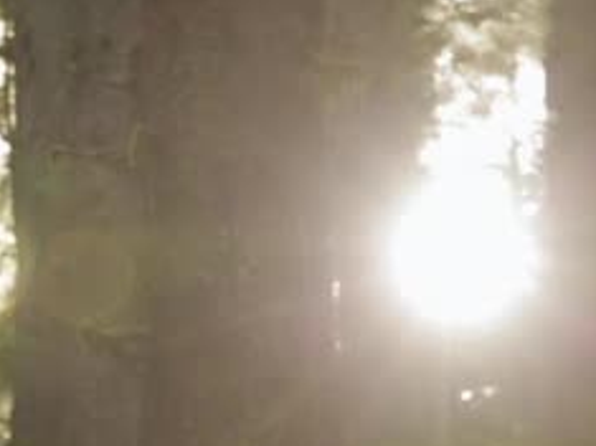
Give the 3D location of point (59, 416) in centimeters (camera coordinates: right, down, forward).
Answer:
(-169, 137, 1344)

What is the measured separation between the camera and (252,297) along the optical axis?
665 cm

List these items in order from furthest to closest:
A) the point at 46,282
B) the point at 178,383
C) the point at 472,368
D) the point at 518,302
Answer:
the point at 472,368 > the point at 518,302 > the point at 46,282 > the point at 178,383

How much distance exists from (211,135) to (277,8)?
534 millimetres

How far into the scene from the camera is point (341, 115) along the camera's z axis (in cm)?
1672

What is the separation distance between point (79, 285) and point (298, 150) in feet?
23.4

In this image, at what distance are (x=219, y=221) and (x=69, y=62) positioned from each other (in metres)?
7.37

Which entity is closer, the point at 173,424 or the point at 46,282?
the point at 173,424

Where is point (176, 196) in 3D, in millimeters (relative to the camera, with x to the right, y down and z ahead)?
(-426, -93, 6681)

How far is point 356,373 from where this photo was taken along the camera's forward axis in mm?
16765

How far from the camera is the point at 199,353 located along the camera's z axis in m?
6.61

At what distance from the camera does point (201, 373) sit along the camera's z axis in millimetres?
6608

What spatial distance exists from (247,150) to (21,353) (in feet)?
23.9

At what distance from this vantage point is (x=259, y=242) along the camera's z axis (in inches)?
263

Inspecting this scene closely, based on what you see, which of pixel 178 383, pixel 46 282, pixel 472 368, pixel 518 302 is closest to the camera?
pixel 178 383

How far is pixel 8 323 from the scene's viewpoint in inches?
586

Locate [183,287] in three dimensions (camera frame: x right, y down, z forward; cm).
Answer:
(-40, 23, 666)

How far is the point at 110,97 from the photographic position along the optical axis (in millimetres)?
13440

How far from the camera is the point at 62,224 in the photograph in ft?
44.4

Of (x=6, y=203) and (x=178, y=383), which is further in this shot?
(x=6, y=203)

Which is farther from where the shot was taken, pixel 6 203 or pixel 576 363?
pixel 6 203

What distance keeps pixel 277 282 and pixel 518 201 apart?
26012 millimetres

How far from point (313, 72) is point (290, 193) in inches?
24.1
